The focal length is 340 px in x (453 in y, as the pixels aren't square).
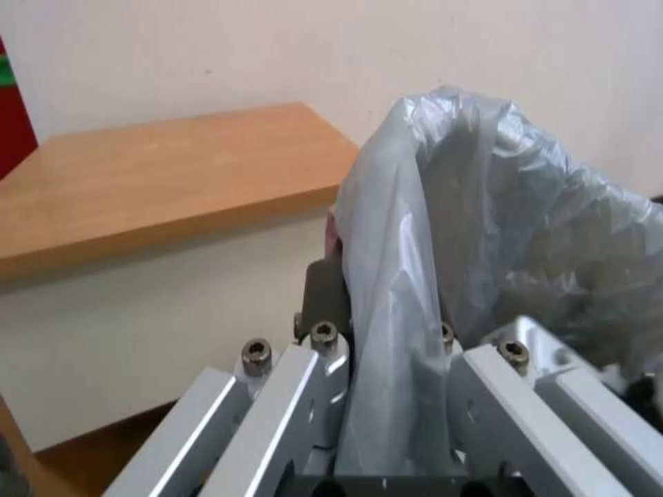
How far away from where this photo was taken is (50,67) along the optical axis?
0.485 m

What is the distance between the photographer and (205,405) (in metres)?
0.079

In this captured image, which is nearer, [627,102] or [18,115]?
[18,115]

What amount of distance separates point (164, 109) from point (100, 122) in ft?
0.315

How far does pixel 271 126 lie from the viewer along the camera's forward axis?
19.01 inches

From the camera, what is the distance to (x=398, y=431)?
0.301 feet

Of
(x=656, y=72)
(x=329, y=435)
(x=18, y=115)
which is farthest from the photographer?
(x=656, y=72)

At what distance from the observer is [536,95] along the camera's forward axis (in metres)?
0.836

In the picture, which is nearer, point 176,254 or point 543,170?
point 543,170

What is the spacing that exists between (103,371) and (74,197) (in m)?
0.132

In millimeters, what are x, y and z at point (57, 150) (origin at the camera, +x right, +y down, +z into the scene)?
(-367, -99, 447)

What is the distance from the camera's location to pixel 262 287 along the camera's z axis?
342 millimetres

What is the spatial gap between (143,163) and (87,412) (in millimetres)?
209

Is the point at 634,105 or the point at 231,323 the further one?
the point at 634,105

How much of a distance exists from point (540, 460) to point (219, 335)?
0.325 metres

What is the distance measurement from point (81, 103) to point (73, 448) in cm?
37.3

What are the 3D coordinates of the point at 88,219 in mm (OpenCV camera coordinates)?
(-210, -19, 289)

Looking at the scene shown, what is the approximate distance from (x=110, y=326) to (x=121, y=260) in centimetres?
5.4

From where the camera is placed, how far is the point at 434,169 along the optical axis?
0.130m

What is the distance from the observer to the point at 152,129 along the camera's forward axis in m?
0.512

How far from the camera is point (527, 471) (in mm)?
66

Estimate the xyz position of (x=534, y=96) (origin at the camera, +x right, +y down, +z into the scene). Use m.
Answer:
(0.513, -0.286, 0.835)

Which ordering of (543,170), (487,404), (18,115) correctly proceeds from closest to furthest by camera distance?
(487,404)
(543,170)
(18,115)
